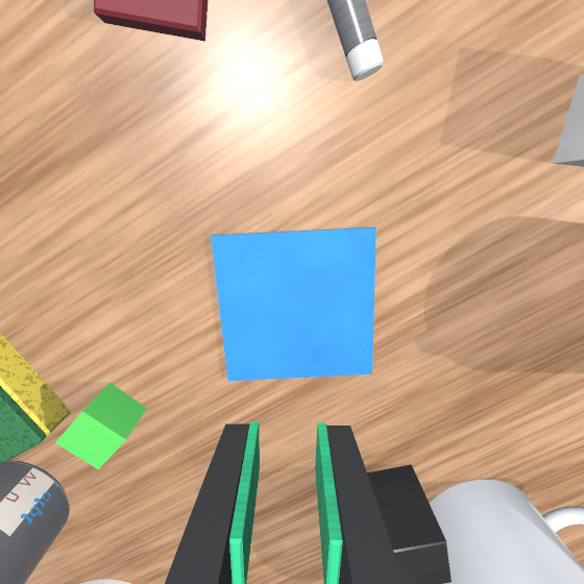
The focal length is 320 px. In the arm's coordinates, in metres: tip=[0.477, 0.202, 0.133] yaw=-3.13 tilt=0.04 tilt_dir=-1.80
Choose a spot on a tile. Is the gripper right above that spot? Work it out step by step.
Tile: at (296, 302)
Going straight down, the gripper lands at: (288, 310)
Error right in the image: about 0.004 m
Error up in the image: about 0.004 m
Image right, in the arm's axes = (cos(yaw), sin(yaw)) = (cos(-3.13), sin(-3.13)) = (-1.000, -0.012)
Image up, in the arm's axes = (-sin(yaw), cos(yaw)) = (0.012, -1.000)
Move = error right * image right + error up * image up = 0.004 * (-1.000, -0.012) + 0.004 * (0.012, -1.000) = (-0.004, -0.004) m
New position = tip + move = (0.477, 0.202) + (-0.004, -0.004) = (0.473, 0.198) m
Length of the move = sqrt((-0.004)^2 + (-0.004)^2) = 0.006 m
Lined up (within 0.02 m)? 0.006 < 0.02, so yes
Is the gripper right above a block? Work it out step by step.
Block: at (102, 427)
Going straight down, the gripper lands at: (288, 310)
Error right in the image: about -0.105 m
Error up in the image: about -0.063 m
Image right, in the arm's axes = (cos(yaw), sin(yaw)) = (cos(-3.13), sin(-3.13)) = (-1.000, -0.012)
Image up, in the arm's axes = (-sin(yaw), cos(yaw)) = (0.012, -1.000)
Move = error right * image right + error up * image up = -0.105 * (-1.000, -0.012) + (-0.063) * (0.012, -1.000) = (0.104, 0.064) m
New position = tip + move = (0.477, 0.202) + (0.104, 0.064) = (0.581, 0.266) m
Length of the move = sqrt(0.104^2 + 0.064^2) = 0.122 m
Lined up (within 0.02 m)? 0.122 >= 0.02, so no
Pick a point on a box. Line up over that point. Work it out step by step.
Box: at (411, 526)
Going straight down, the gripper lands at: (288, 310)
Error right in the image: about 0.074 m
Error up in the image: about -0.119 m
Image right, in the arm's axes = (cos(yaw), sin(yaw)) = (cos(-3.13), sin(-3.13)) = (-1.000, -0.012)
Image up, in the arm's axes = (-sin(yaw), cos(yaw)) = (0.012, -1.000)
Move = error right * image right + error up * image up = 0.074 * (-1.000, -0.012) + (-0.119) * (0.012, -1.000) = (-0.075, 0.118) m
New position = tip + move = (0.477, 0.202) + (-0.075, 0.118) = (0.402, 0.320) m
Length of the move = sqrt((-0.075)^2 + 0.118^2) = 0.140 m
Already lined up (within 0.02 m)? 0.140 >= 0.02, so no
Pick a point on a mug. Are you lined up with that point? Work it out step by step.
Mug: at (505, 536)
Going straight down, the gripper lands at: (288, 310)
Error right in the image: about 0.133 m
Error up in the image: about -0.131 m
Image right, in the arm's axes = (cos(yaw), sin(yaw)) = (cos(-3.13), sin(-3.13)) = (-1.000, -0.012)
Image up, in the arm's axes = (-sin(yaw), cos(yaw)) = (0.012, -1.000)
Move = error right * image right + error up * image up = 0.133 * (-1.000, -0.012) + (-0.131) * (0.012, -1.000) = (-0.135, 0.129) m
New position = tip + move = (0.477, 0.202) + (-0.135, 0.129) = (0.342, 0.331) m
Length of the move = sqrt((-0.135)^2 + 0.129^2) = 0.187 m
Lined up (within 0.02 m)? 0.187 >= 0.02, so no
